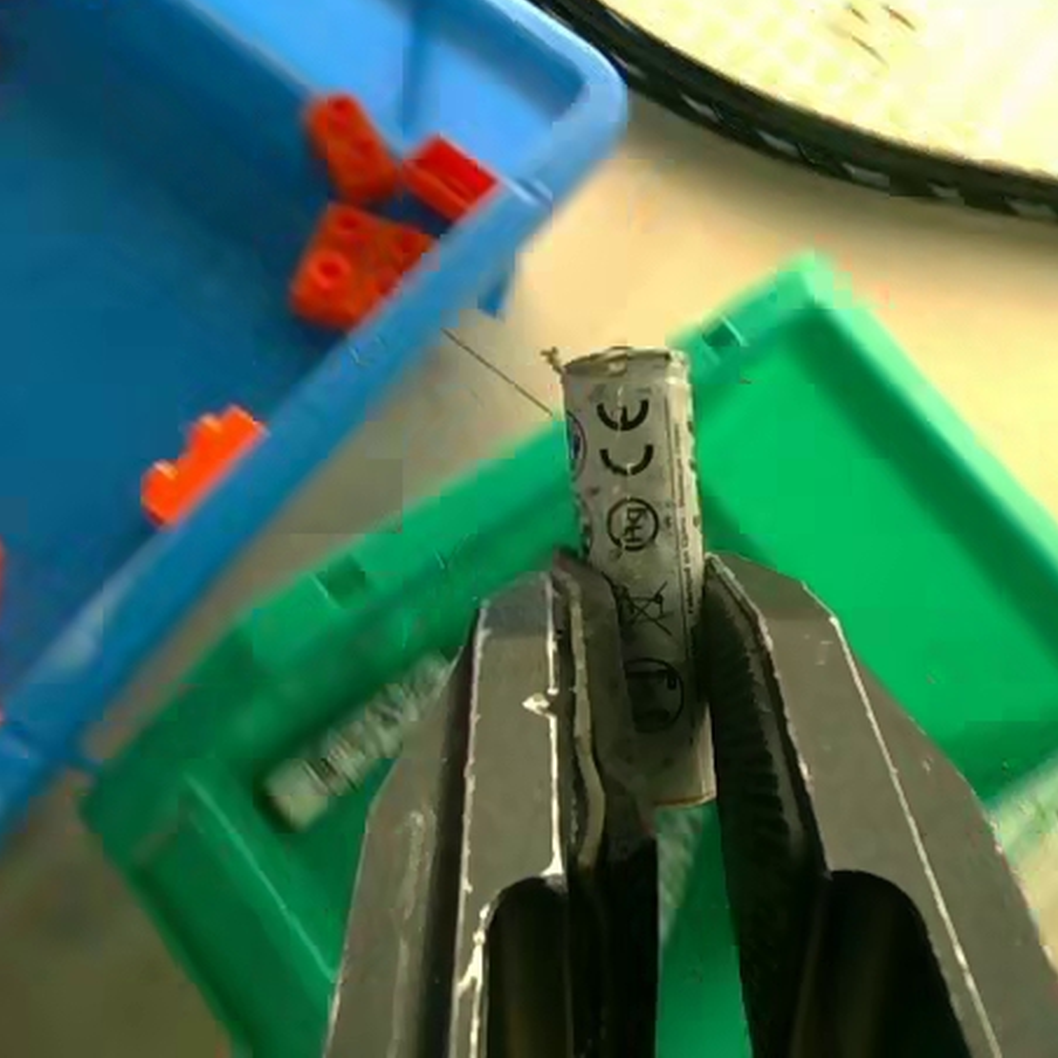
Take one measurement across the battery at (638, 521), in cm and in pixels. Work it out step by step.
True span ≈ 4.5 cm
Edges: (623, 351), (664, 803)
Span in pixels = √((664 − 623)² + (803 − 351)²) = 454 px
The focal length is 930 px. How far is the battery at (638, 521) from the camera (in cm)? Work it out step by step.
Distance from the camera = focal length × true span ÷ span in pixels = 930 × 4.5 ÷ 454 = 9.2 cm
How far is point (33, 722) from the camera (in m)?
0.150
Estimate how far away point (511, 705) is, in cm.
6.7
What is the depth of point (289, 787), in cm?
17.7
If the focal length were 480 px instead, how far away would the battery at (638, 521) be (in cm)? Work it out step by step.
Distance from the camera = focal length × true span ÷ span in pixels = 480 × 4.5 ÷ 454 = 4.8 cm
